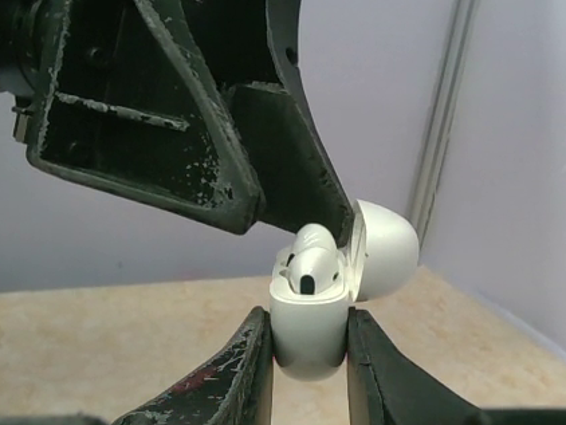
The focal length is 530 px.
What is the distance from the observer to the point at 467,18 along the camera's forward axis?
0.851 metres

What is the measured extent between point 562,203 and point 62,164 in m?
0.703

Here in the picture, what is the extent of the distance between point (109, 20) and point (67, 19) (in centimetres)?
1.3

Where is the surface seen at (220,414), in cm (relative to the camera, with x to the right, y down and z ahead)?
(-0.9, 2.9, 7.4)

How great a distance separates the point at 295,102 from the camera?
0.600 feet

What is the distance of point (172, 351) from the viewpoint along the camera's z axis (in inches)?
23.52

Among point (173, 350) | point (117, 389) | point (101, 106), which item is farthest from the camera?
point (173, 350)

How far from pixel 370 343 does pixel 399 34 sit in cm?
81.2

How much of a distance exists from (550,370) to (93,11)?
0.686 m

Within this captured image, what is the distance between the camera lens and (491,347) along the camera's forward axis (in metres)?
0.689

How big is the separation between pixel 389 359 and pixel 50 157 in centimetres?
12.4

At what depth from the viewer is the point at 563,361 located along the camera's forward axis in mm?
676

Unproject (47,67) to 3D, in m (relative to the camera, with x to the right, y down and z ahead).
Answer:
(-0.071, -0.044, 0.169)

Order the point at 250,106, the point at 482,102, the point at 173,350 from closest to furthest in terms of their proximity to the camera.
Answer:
the point at 250,106, the point at 173,350, the point at 482,102

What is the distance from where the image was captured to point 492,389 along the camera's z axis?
0.595 meters

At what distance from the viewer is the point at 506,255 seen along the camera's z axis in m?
0.795

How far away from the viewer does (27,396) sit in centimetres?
50.1

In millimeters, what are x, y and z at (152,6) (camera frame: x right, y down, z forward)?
(-36, -58, 155)

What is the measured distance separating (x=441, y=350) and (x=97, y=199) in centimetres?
51.3

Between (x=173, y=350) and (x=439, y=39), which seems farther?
(x=439, y=39)

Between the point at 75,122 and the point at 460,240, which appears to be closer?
the point at 75,122

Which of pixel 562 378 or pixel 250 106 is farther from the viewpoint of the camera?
pixel 562 378

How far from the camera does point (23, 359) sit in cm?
55.2
